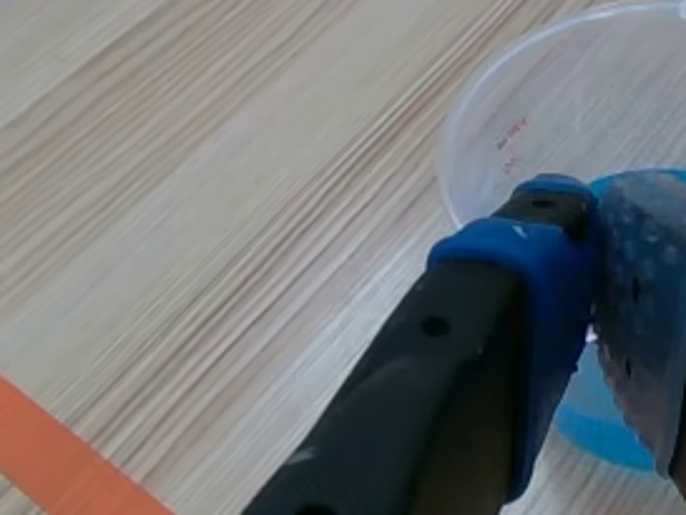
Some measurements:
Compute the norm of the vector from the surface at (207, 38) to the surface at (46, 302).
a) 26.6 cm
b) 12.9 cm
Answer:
b
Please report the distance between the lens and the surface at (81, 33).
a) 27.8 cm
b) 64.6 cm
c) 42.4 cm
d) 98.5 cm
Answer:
c
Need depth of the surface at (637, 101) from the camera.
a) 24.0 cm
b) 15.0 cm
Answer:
a
